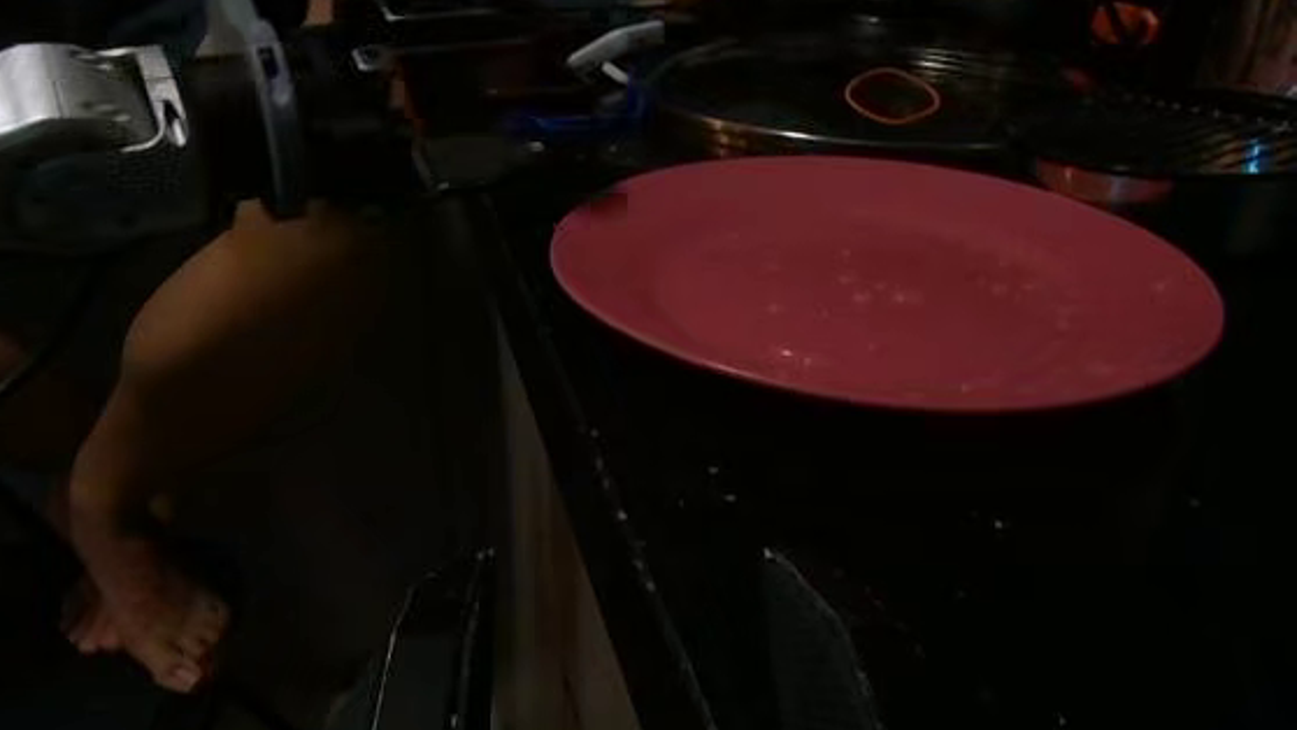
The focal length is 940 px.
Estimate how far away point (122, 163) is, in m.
0.28
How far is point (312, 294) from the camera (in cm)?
56.0
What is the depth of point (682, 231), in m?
0.36
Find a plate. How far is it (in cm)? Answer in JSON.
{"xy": [856, 280], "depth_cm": 33.0}
